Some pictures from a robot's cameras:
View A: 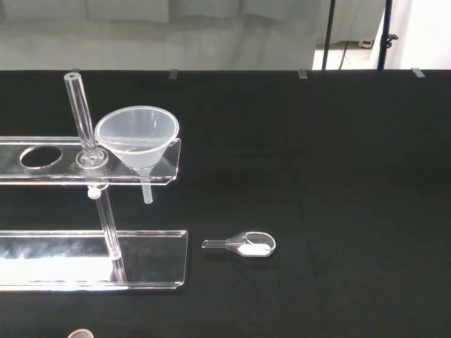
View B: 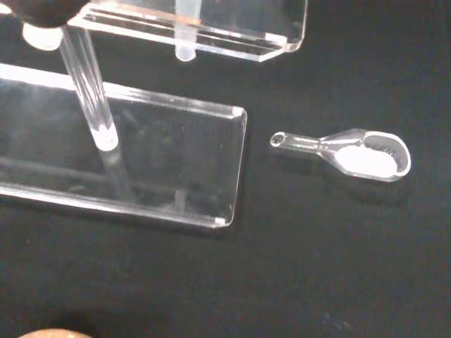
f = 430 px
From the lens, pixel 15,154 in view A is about 49cm away.
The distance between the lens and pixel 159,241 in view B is 30cm.
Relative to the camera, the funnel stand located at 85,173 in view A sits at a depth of 48cm.
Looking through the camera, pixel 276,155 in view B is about 33cm away.
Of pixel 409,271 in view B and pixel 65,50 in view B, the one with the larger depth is pixel 409,271 in view B.
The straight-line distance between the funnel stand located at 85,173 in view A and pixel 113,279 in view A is 18cm.
